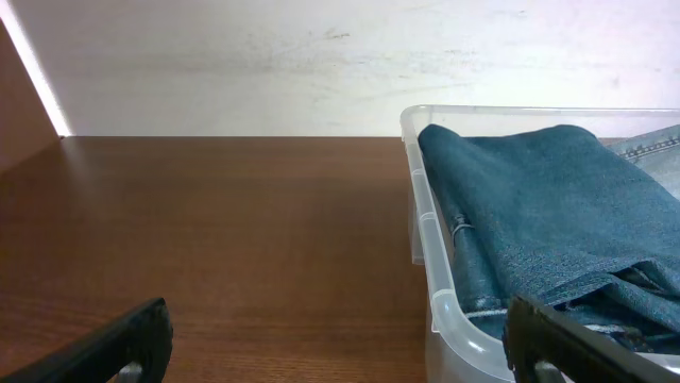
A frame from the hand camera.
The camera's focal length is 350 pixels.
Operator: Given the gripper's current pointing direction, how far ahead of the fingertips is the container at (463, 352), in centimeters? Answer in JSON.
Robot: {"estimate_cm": 1.9}
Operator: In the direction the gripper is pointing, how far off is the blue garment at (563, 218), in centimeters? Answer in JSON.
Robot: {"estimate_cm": 12.2}
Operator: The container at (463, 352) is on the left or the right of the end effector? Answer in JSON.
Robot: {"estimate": "right"}
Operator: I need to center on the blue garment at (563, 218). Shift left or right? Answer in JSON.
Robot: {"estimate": "right"}
